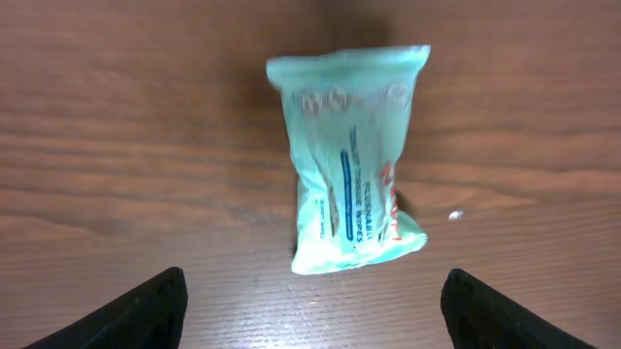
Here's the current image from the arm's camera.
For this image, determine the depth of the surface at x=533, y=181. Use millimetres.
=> about 225 mm
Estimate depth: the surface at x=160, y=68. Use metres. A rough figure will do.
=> about 0.20 m
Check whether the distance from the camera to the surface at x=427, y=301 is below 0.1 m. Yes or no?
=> no
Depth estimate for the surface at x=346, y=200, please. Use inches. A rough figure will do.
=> about 7 in
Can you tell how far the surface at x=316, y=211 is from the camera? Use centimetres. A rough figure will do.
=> about 17 cm
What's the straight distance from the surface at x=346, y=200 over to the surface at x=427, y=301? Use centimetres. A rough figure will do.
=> about 10 cm
